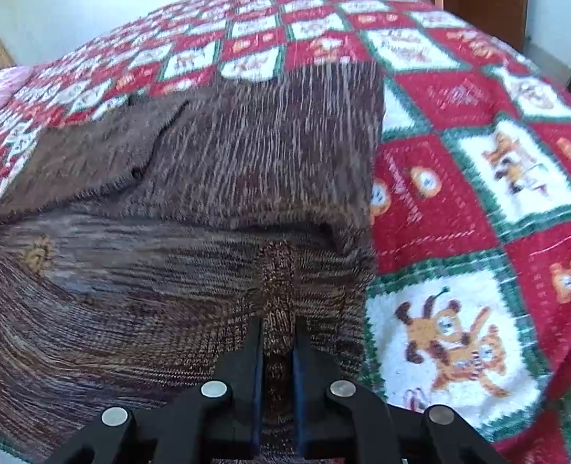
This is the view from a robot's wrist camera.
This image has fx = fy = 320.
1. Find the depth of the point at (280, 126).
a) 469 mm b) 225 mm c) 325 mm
b
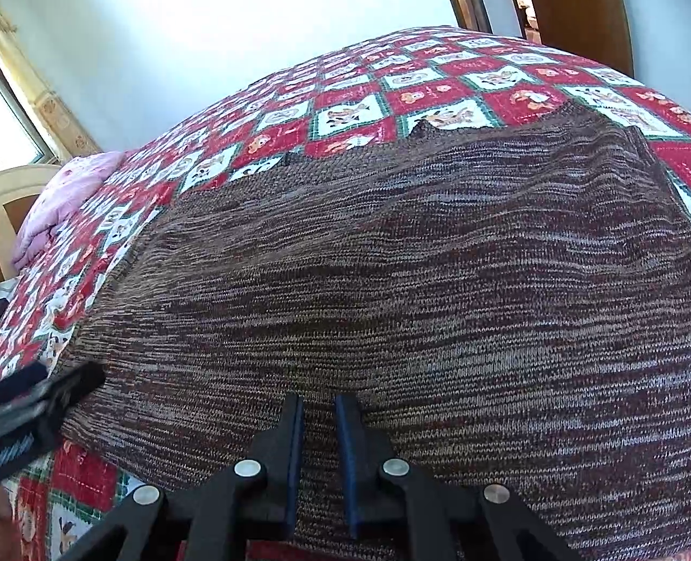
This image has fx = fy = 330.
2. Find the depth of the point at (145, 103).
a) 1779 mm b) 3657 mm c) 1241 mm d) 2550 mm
a
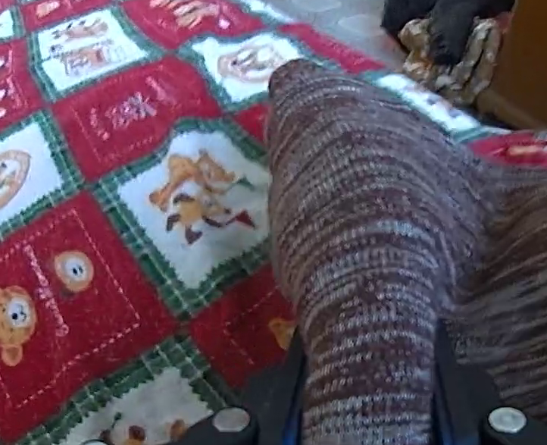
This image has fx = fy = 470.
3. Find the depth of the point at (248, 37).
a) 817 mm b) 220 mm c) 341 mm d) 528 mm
c
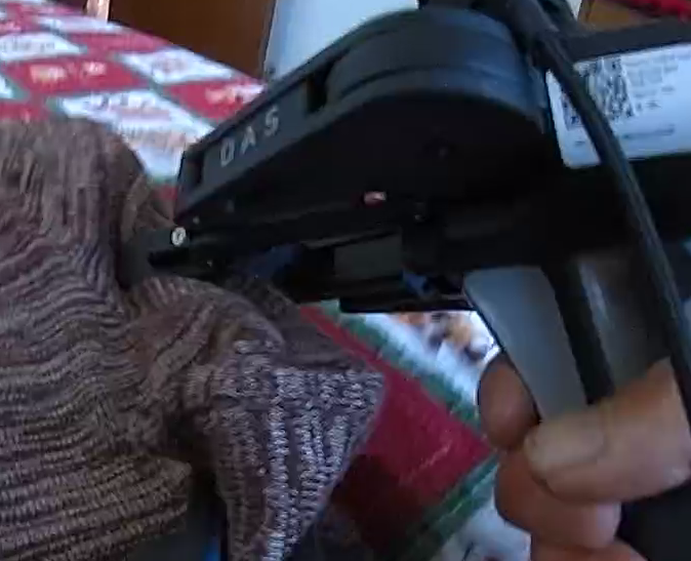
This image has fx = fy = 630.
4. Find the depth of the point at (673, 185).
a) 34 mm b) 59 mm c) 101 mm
c
